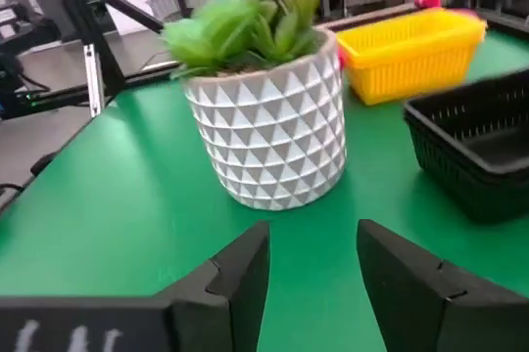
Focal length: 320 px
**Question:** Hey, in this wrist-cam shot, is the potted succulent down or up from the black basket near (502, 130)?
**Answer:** up

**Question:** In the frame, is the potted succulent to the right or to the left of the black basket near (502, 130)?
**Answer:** left

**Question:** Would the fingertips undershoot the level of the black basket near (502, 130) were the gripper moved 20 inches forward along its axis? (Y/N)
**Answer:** N

